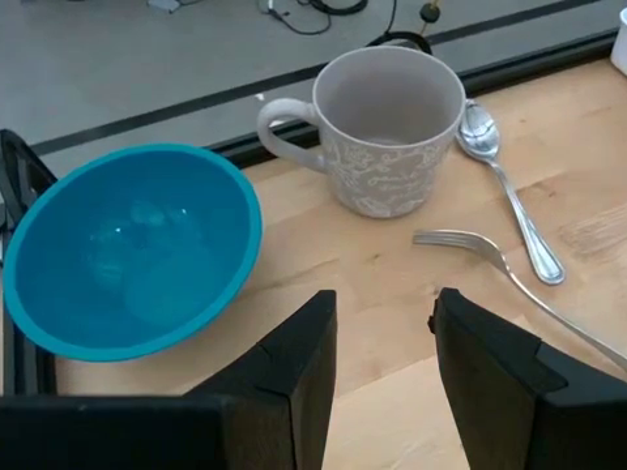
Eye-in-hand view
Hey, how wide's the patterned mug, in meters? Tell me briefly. Roughly 0.105 m.
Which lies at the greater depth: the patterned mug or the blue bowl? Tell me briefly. The patterned mug is farther.
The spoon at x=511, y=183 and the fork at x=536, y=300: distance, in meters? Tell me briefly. Estimated: 0.111 m.
